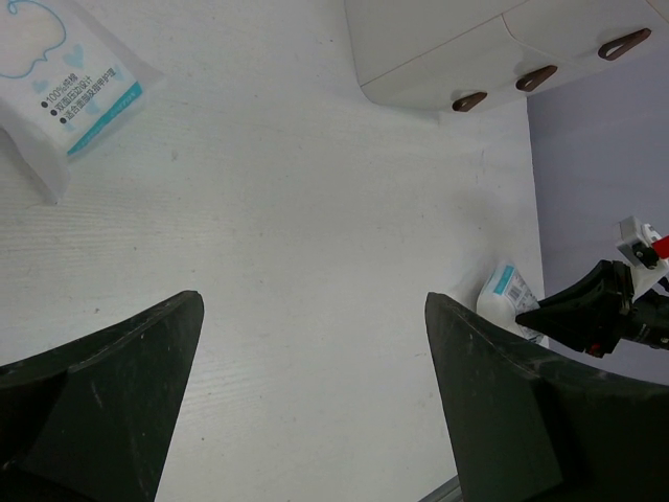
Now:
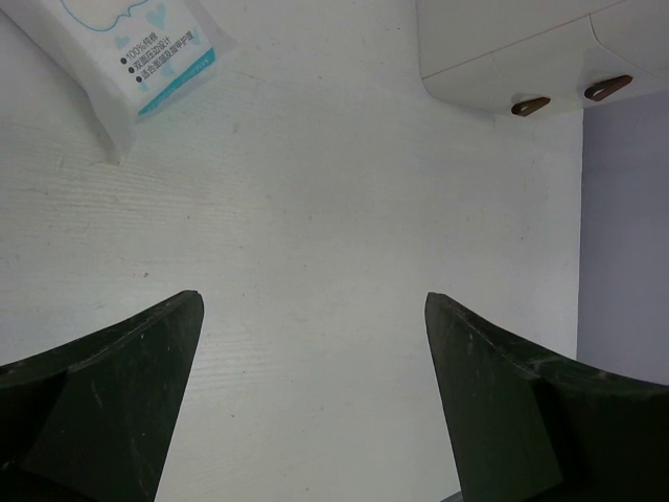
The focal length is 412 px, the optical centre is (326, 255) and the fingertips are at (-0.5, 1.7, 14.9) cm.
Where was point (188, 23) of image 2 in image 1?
[109, 60]
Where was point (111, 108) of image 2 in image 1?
[38, 151]
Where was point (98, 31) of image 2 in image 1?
[14, 78]
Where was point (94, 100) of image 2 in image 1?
[20, 145]
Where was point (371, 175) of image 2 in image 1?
[319, 185]
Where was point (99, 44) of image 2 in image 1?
[17, 91]
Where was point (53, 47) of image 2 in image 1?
out of view
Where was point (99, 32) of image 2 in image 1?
[15, 79]
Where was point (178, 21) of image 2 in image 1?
[97, 59]
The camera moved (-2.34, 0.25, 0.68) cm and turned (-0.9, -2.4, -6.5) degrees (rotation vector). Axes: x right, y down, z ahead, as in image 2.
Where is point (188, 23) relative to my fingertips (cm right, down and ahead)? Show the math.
In image 1: (109, 60)
Lens distortion: small
Without the rotation = (109, 60) rotated by (0.9, 2.4, 6.5) degrees = (152, 34)
Shift in x = 152 - 188 = -36 px
Pixels from centre = 152 - 326 = -174 px
Depth = (focal length · move right - pixels from centre · move ahead) / shift = (412 · (-2.34) - (-174) · 0.68) / (-36) = (-964.08 - (-118.32)) / (-36) = -845.76 / (-36) = 23.5 cm
Right of the camera ≈ -8.0 cm
Down from the camera ≈ -13.4 cm
From the fingertips = (right, down, depth) - fingertips = (-8.0, -13.4, 23.5) - (-0.5, 1.7, 14.9) = (-7.5, -15.1, 8.6) cm
Is that point where the fingertips would close? no
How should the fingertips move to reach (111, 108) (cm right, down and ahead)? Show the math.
In image 1: (38, 151)
Lens distortion: small
Without the rotation = (38, 151) rotated by (0.9, 2.4, 6.5) degrees = (75, 117)
Shift in x = 75 - 111 = -36 px
Pixels from centre = 75 - 326 = -251 px
Depth = (focal length · move right - pixels from centre · move ahead) / shift = (412 · (-2.34) - (-251) · 0.68) / (-36) = (-964.08 - (-170.68)) / (-36) = -793.4 / (-36) = 22.0 cm
Right of the camera ≈ -11.7 cm
Down from the camera ≈ -7.9 cm
From the fingertips = (right, down, depth) - fingertips = (-11.7, -7.9, 22.0) - (-0.5, 1.7, 14.9) = (-11.2, -9.6, 7.1) cm
Is that point where the fingertips would close? no
